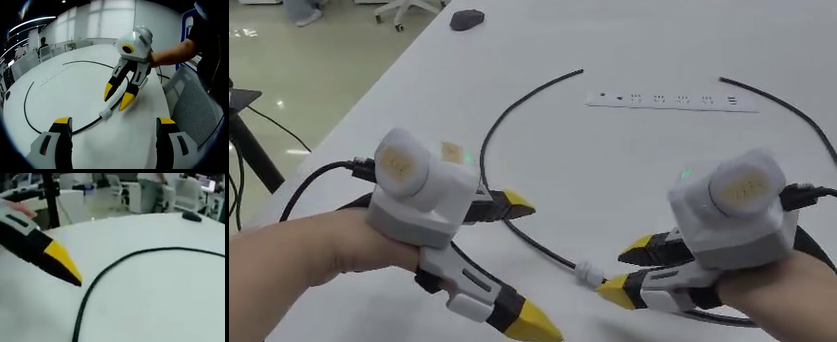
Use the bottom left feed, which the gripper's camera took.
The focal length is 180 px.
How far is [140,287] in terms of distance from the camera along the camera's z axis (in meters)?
0.272

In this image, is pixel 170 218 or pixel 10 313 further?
pixel 170 218

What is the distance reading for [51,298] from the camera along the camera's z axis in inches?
9.36

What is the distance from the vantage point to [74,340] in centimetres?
16.7

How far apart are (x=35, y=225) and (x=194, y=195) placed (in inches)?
128.07

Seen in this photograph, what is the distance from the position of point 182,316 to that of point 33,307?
0.198 meters

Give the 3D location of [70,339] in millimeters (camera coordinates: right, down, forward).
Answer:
(-43, 86, 174)

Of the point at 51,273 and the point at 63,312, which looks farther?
the point at 63,312

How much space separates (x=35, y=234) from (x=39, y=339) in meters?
0.112

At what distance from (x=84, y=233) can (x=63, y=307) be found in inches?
12.10

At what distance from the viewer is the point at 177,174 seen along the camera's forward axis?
312.7 centimetres

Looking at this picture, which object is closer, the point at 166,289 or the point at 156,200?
the point at 166,289

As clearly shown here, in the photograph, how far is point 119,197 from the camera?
4.762m

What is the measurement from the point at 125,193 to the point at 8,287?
4756 millimetres

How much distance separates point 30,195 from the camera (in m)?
0.530

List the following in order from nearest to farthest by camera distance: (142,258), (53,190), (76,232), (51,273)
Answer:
(51,273) < (142,258) < (76,232) < (53,190)

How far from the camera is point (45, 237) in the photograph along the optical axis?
0.556 ft

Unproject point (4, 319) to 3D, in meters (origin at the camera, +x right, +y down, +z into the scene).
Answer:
(-0.137, 0.075, 0.194)

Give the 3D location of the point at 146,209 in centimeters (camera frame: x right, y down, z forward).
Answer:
(75.5, -105.0, 384.4)

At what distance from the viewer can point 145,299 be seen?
24.5 cm

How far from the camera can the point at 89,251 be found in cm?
38.5

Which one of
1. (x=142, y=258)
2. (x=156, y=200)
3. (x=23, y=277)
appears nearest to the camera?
(x=23, y=277)

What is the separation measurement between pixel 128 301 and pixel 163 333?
68mm
